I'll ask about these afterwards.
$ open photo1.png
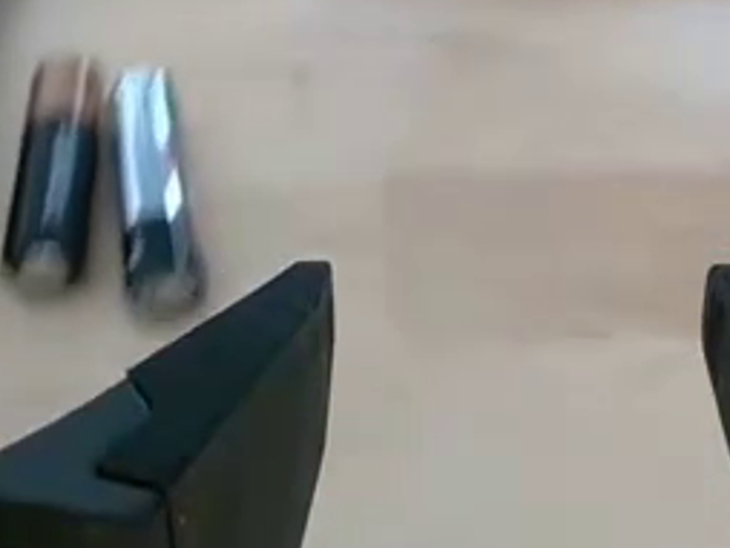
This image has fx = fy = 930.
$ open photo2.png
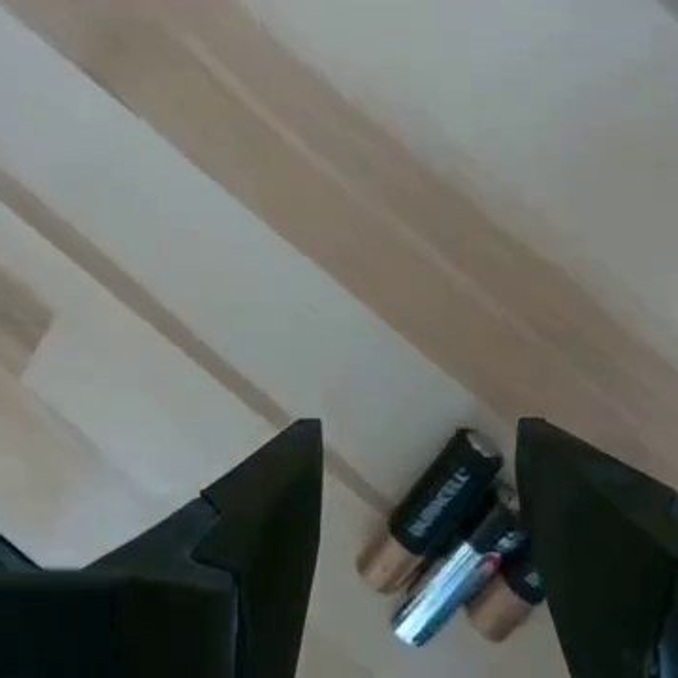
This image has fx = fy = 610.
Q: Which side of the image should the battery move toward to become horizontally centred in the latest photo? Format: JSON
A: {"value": "left"}
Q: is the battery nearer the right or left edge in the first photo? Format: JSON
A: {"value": "left"}
